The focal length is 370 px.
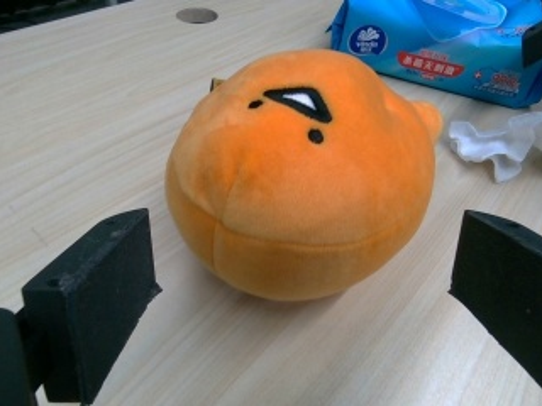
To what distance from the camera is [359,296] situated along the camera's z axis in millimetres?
201

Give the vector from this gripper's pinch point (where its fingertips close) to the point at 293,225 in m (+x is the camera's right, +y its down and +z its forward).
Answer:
(-0.002, 0.000, 0.013)

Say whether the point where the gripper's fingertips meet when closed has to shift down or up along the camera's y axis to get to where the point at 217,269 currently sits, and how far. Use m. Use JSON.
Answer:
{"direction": "down", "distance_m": 0.020}

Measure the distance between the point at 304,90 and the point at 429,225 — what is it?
0.146m

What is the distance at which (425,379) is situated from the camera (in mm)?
173

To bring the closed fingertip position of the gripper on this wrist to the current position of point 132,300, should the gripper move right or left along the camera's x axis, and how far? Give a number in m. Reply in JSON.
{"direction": "left", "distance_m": 0.041}

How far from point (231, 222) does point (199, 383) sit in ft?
0.276

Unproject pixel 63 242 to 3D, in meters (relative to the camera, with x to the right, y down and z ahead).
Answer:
(-0.119, 0.023, 0.210)

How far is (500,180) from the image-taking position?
0.890 ft

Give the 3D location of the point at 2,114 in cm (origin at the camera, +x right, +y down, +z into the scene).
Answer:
(-20.9, -6.9, 28.4)

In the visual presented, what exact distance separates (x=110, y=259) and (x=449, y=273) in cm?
19.9

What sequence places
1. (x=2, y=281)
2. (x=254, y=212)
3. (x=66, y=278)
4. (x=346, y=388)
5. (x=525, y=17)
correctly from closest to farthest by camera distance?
(x=66, y=278), (x=254, y=212), (x=346, y=388), (x=2, y=281), (x=525, y=17)

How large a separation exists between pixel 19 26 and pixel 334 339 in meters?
2.195

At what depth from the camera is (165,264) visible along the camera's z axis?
0.205 meters

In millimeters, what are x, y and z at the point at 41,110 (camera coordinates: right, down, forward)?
(-183, -74, 291)

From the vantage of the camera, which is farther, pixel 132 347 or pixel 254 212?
pixel 132 347

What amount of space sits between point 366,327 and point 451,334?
4.5cm

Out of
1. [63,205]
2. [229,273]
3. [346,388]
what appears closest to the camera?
[229,273]

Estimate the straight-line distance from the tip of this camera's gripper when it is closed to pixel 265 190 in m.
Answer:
0.020

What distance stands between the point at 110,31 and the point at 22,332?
412mm

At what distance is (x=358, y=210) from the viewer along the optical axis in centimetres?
13.1

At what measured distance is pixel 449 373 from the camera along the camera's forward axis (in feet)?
0.579

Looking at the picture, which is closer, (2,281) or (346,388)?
(346,388)

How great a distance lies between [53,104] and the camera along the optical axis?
0.298 m

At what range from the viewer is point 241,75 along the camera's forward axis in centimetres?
15.4

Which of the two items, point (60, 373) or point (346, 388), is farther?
point (346, 388)

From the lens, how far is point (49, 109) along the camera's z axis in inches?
11.54
